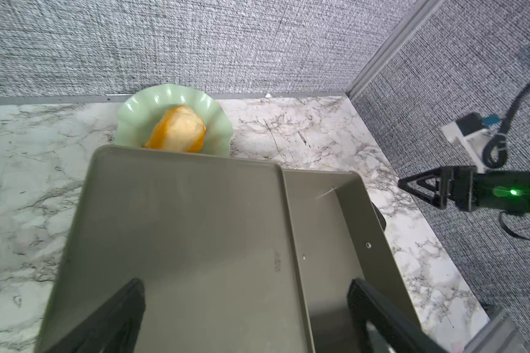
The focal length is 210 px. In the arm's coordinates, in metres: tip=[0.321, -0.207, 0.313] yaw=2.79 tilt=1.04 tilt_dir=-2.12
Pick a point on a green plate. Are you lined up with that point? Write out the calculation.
Green plate: at (141, 111)
Going straight down, the gripper lands at: (204, 293)
Offset right in the picture ≈ -0.129 m
Offset up in the picture ≈ 0.309 m
Picture right, in the arm's axes = (cos(yaw), sin(yaw)) = (cos(2.79), sin(2.79)) = (-0.939, 0.344)
Picture up, in the arm's axes = (-sin(yaw), cos(yaw)) = (-0.344, -0.939)
Move = offset right * picture right + offset up * picture up = -0.129 * (-0.939, 0.344) + 0.309 * (-0.344, -0.939) = (0.015, -0.335) m
Goal = tip + move = (0.321, -0.207) + (0.015, -0.335) = (0.336, -0.542) m
Distance to move = sqrt(0.015^2 + (-0.335)^2) = 0.335 m
Lined up (within 0.02 m)? 0.335 >= 0.02, so no
